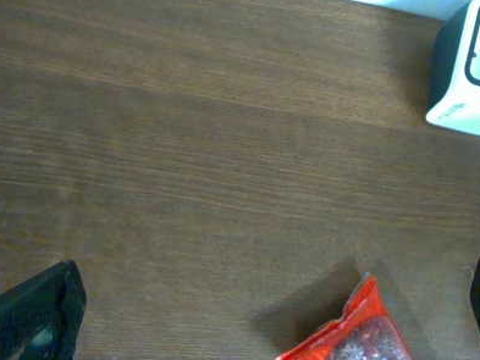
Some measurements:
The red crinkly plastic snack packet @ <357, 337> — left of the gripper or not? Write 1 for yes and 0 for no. 0
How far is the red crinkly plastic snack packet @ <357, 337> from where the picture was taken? Roughly 330 mm from the viewpoint.
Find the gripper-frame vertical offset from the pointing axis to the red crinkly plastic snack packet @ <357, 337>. That's 221 mm down, gripper frame.
